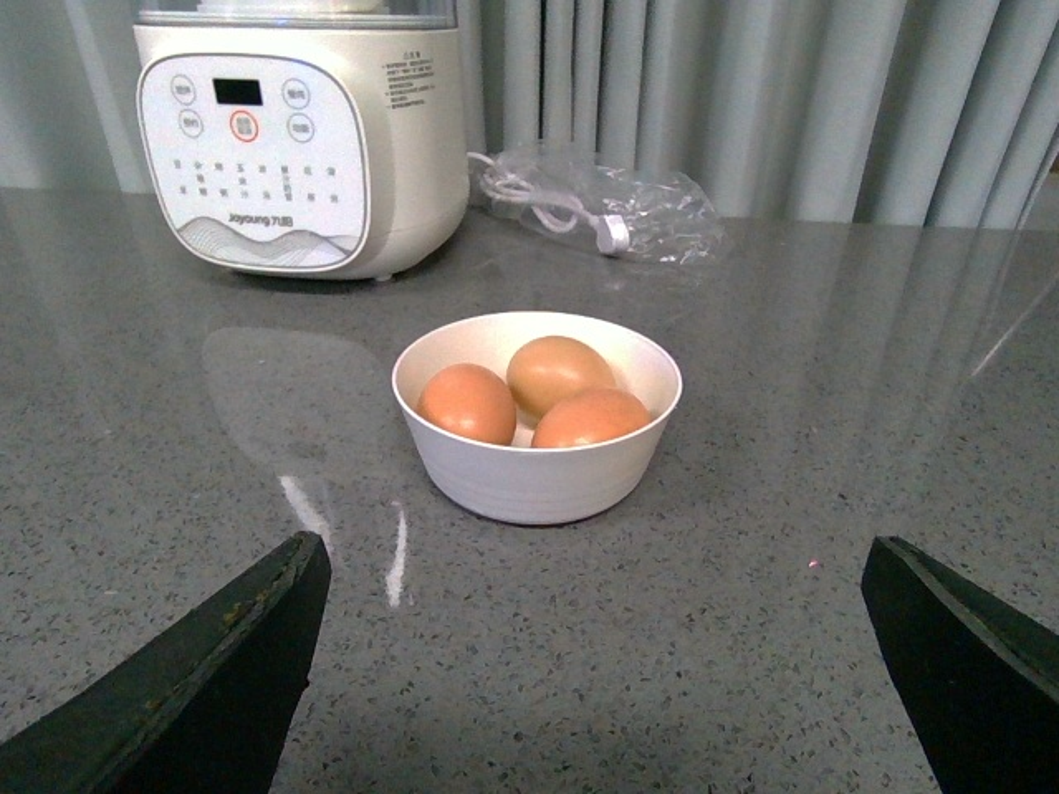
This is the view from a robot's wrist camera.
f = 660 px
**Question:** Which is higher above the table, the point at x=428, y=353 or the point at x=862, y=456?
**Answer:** It's the point at x=428, y=353.

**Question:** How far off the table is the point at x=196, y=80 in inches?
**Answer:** Its height is 5.5 inches.

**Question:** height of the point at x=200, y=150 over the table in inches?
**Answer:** Its height is 3.9 inches.

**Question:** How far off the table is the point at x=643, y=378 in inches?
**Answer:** Its height is 1.4 inches.

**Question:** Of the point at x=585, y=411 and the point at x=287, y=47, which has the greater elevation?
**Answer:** It's the point at x=287, y=47.

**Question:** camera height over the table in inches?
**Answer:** The camera is at 6.9 inches.

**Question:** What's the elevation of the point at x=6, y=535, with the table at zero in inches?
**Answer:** Its height is 0.0 inches.

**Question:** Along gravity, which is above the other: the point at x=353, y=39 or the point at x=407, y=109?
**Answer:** The point at x=353, y=39 is higher.

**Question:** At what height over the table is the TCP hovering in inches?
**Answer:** I'd estimate 4.1 inches.

